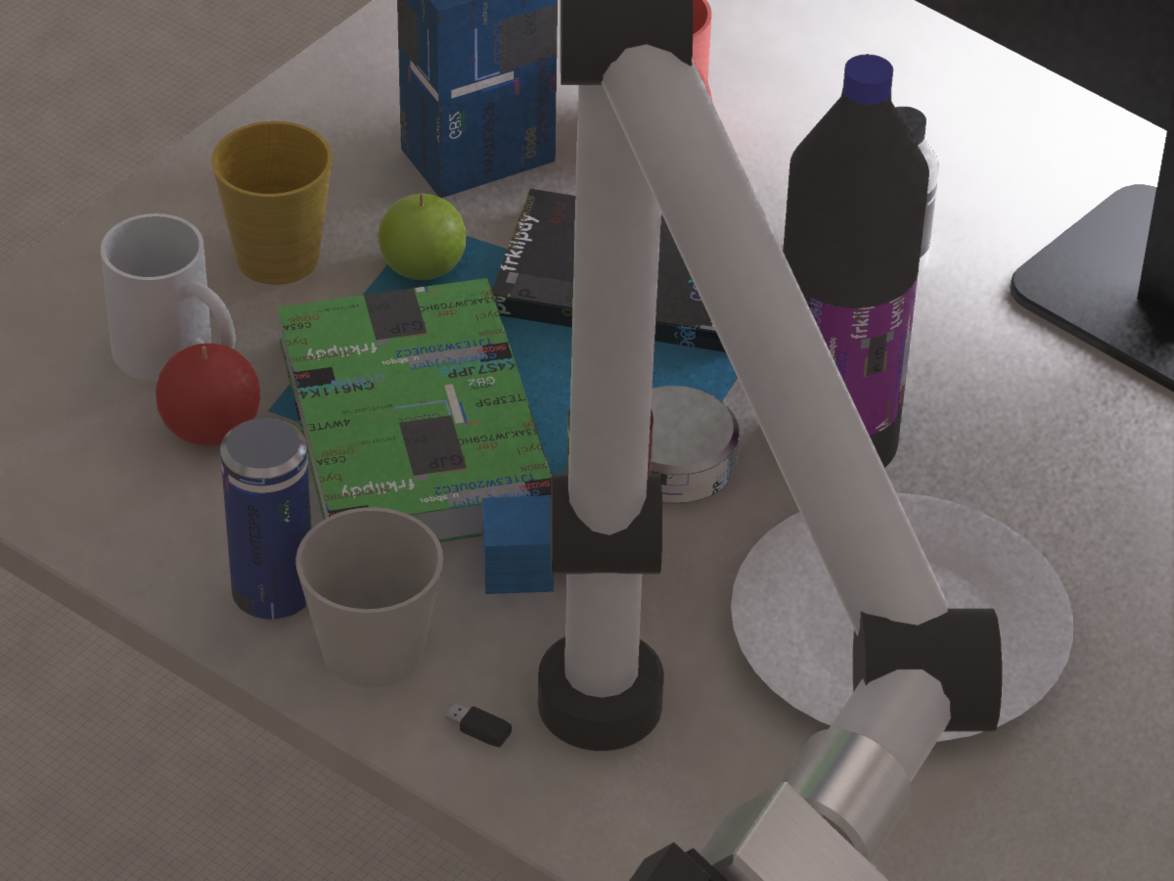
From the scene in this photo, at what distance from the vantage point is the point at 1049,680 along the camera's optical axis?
2.043 m

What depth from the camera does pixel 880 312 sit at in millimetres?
2092

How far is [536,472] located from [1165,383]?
449 millimetres

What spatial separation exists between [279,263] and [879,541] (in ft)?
2.802

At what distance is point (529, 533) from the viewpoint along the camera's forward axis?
6.856 ft

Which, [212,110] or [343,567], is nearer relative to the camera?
[343,567]

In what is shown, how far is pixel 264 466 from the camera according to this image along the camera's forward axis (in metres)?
2.001

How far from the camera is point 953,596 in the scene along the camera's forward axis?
6.929ft

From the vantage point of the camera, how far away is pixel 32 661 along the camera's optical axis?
3.034 m

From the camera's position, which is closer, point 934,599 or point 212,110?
point 934,599

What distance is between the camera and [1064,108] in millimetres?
2491

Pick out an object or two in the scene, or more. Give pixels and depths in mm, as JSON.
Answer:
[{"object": "mug", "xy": [158, 293], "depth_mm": 2197}, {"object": "bottle", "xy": [861, 241], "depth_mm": 2046}]

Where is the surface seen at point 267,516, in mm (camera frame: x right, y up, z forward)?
(-197, -47, 2022)

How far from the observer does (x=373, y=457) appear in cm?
215.7

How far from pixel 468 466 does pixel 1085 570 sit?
16.07 inches

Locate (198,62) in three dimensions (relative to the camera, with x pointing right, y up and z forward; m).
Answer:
(-0.438, 0.425, 3.696)

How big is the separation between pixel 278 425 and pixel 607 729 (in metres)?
0.276
